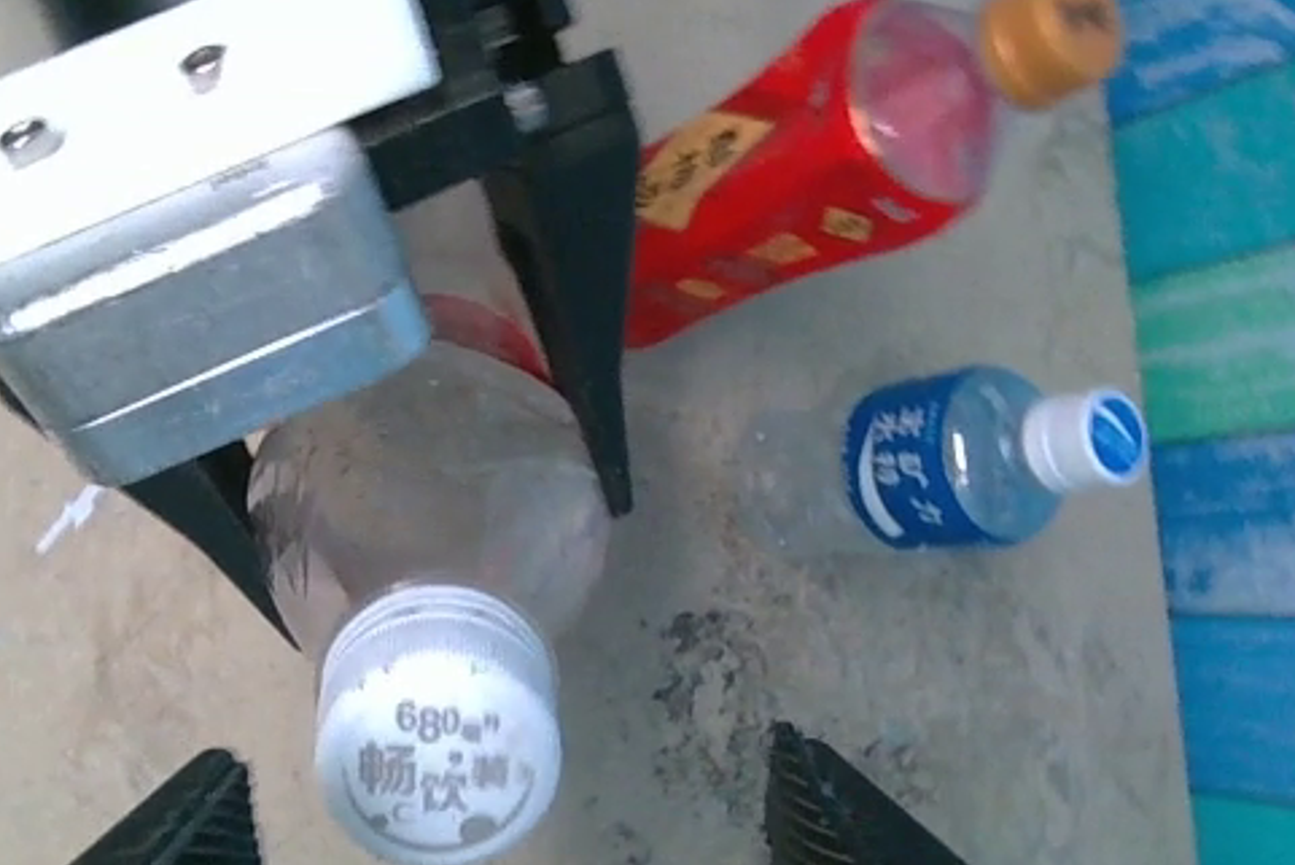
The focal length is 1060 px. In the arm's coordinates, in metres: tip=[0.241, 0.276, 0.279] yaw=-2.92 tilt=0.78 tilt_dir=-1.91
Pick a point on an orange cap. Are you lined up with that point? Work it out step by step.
Orange cap: pixel (1048, 36)
Where the gripper would land if it went straight down: (395, 757)
Gap right in the picture ≈ 0.167 m
Gap up in the picture ≈ 0.144 m
Picture right, in the arm's axes = (cos(yaw), sin(yaw)) = (cos(-2.92), sin(-2.92)) = (-0.976, -0.220)
Picture up, in the arm's axes = (-sin(yaw), cos(yaw)) = (0.220, -0.976)
Move = gap right * picture right + gap up * picture up = 0.167 * (-0.976, -0.220) + 0.144 * (0.220, -0.976) = (-0.131, -0.177) m
New position = tip + move = (0.241, 0.276) + (-0.131, -0.177) = (0.110, 0.099) m
Distance to move = sqrt((-0.131)^2 + (-0.177)^2) = 0.220 m
Lined up (within 0.02 m)? 0.220 >= 0.02, so no
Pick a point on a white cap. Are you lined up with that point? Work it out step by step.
White cap: pixel (434, 728)
Where the gripper would land if it went straight down: (395, 757)
Gap right in the picture ≈ 0.004 m
Gap up in the picture ≈ 0.003 m
Picture right, in the arm's axes = (cos(yaw), sin(yaw)) = (cos(-2.92), sin(-2.92)) = (-0.976, -0.220)
Picture up, in the arm's axes = (-sin(yaw), cos(yaw)) = (0.220, -0.976)
Move = gap right * picture right + gap up * picture up = 0.004 * (-0.976, -0.220) + 0.003 * (0.220, -0.976) = (-0.003, -0.004) m
New position = tip + move = (0.241, 0.276) + (-0.003, -0.004) = (0.238, 0.272) m
Distance to move = sqrt((-0.003)^2 + (-0.004)^2) = 0.005 m
Lined up (within 0.02 m)? 0.005 < 0.02, so yes
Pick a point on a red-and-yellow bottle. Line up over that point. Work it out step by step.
Red-and-yellow bottle: pixel (779, 176)
Where the gripper would land if it went straight down: (395, 757)
Gap right in the picture ≈ 0.154 m
Gap up in the picture ≈ 0.136 m
Picture right, in the arm's axes = (cos(yaw), sin(yaw)) = (cos(-2.92), sin(-2.92)) = (-0.976, -0.220)
Picture up, in the arm's axes = (-sin(yaw), cos(yaw)) = (0.220, -0.976)
Move = gap right * picture right + gap up * picture up = 0.154 * (-0.976, -0.220) + 0.136 * (0.220, -0.976) = (-0.120, -0.167) m
New position = tip + move = (0.241, 0.276) + (-0.120, -0.167) = (0.121, 0.109) m
Distance to move = sqrt((-0.120)^2 + (-0.167)^2) = 0.206 m
Lined up already (within 0.02 m)? 0.206 >= 0.02, so no
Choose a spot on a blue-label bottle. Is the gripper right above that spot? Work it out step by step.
Blue-label bottle: pixel (949, 456)
Where the gripper would land if it went straight down: (395, 757)
Gap right in the picture ≈ 0.242 m
Gap up in the picture ≈ 0.063 m
Picture right, in the arm's axes = (cos(yaw), sin(yaw)) = (cos(-2.92), sin(-2.92)) = (-0.976, -0.220)
Picture up, in the arm's axes = (-sin(yaw), cos(yaw)) = (0.220, -0.976)
Move = gap right * picture right + gap up * picture up = 0.242 * (-0.976, -0.220) + 0.063 * (0.220, -0.976) = (-0.222, -0.115) m
New position = tip + move = (0.241, 0.276) + (-0.222, -0.115) = (0.019, 0.161) m
Distance to move = sqrt((-0.222)^2 + (-0.115)^2) = 0.250 m
Lined up (within 0.02 m)? 0.250 >= 0.02, so no
